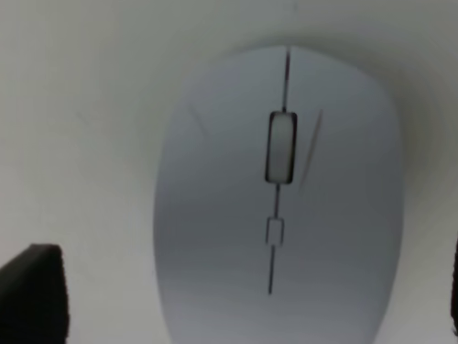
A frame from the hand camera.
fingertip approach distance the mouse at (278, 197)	13 mm.
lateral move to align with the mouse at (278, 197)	Right: 6 mm.
